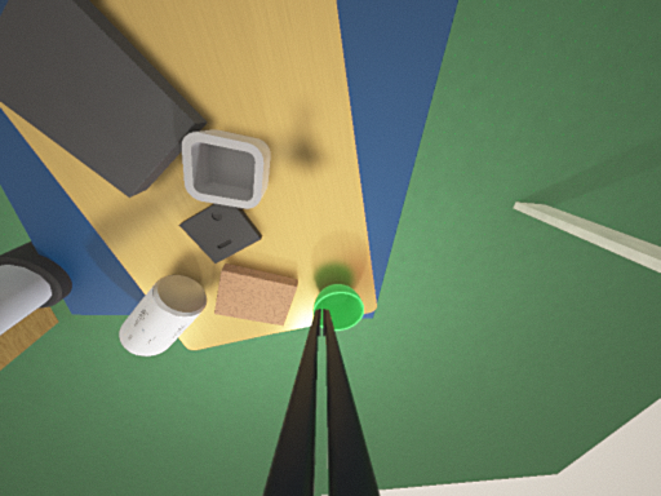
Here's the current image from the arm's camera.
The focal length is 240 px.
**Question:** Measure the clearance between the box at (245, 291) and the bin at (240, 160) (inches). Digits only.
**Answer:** 4.6

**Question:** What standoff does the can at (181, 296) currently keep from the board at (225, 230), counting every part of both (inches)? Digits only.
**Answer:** 2.1

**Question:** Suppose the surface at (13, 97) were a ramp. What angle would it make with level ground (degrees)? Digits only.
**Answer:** 0

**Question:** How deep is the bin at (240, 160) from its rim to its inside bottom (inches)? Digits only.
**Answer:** 1.9

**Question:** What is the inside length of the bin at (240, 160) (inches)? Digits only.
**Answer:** 2.5

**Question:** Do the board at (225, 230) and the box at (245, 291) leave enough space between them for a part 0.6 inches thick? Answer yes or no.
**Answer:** no

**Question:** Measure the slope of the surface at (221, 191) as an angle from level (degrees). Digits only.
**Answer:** 88

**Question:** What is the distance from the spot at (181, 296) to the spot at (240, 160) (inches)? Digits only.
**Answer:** 8.2

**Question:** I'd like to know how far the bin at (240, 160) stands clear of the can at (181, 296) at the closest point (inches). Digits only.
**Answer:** 5.9

